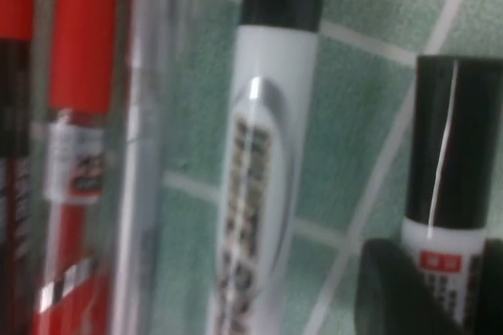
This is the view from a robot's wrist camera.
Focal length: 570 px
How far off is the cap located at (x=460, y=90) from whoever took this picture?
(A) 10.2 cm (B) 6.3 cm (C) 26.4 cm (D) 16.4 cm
(A) 10.2 cm
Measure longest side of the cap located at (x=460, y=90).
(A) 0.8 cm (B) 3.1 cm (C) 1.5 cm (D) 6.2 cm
(B) 3.1 cm
